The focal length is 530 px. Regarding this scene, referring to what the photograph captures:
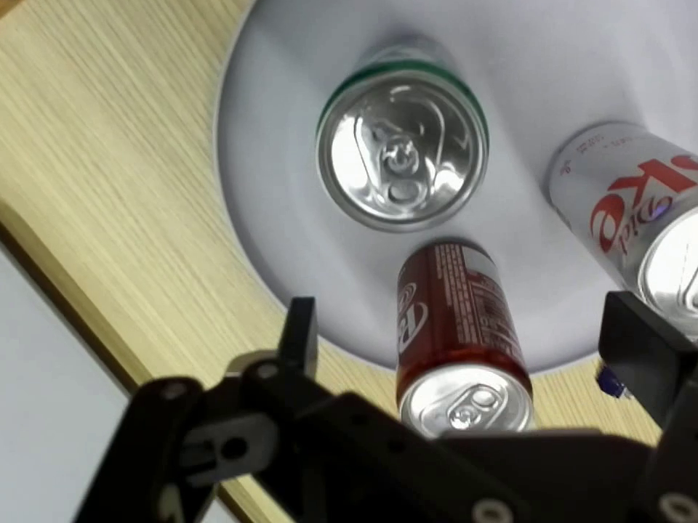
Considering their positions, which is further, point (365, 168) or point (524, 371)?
point (524, 371)

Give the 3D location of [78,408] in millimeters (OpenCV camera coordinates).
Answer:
(-191, 104, 381)

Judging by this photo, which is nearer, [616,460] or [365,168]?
[616,460]

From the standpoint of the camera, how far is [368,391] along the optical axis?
0.354 metres

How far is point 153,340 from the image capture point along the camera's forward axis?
34.9 cm

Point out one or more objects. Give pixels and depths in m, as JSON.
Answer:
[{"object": "Dr Pepper can", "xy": [457, 312], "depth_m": 0.231}, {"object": "Sprite can", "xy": [401, 148], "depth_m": 0.173}, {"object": "Diet Coke can", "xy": [646, 197], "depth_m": 0.183}]

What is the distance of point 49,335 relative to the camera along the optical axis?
0.351 meters

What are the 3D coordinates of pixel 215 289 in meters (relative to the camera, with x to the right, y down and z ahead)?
(-0.081, 0.017, 0.326)

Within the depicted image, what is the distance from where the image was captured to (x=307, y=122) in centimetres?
26.8

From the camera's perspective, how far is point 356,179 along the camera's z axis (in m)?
0.180

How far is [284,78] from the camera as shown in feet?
0.844

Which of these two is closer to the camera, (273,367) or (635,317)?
(273,367)

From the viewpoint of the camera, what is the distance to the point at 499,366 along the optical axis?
0.208 metres

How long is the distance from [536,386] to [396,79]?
0.248m

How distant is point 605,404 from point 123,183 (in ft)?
1.068

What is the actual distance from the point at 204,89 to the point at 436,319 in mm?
162

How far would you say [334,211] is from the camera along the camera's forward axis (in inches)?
11.46

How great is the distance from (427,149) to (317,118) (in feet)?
0.357
